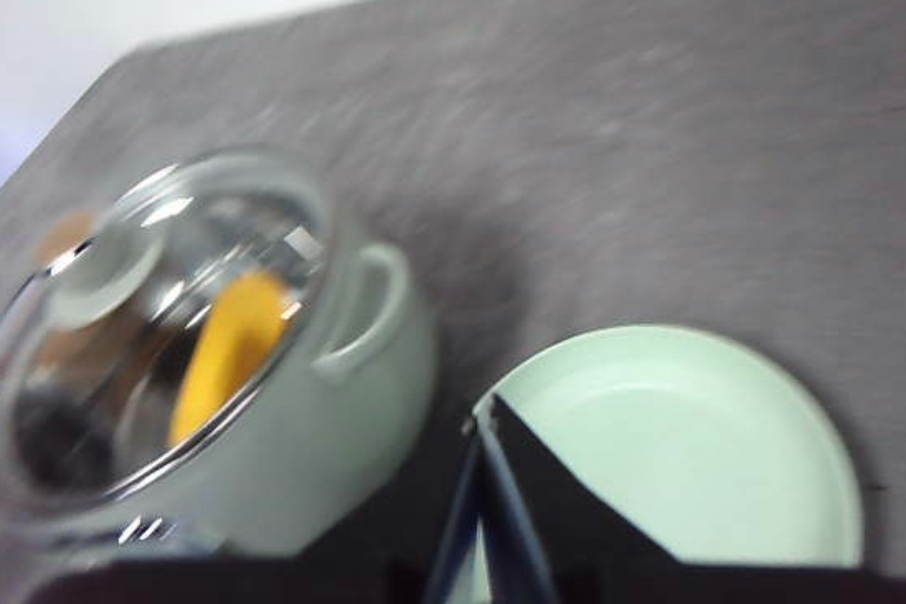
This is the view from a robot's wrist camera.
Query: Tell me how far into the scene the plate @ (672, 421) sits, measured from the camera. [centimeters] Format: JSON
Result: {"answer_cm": 38.2}
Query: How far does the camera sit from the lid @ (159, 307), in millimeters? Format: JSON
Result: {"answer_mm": 480}
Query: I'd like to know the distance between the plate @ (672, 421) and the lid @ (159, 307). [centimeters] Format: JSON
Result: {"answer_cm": 32.5}
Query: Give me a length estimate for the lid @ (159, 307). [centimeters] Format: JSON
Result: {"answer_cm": 23.2}
